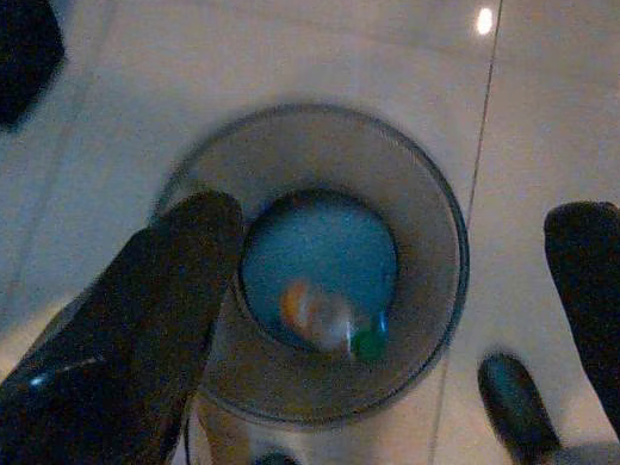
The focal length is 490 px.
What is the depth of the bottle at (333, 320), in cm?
55.9
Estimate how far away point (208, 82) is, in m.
0.657
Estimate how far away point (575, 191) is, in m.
0.642
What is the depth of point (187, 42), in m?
0.670
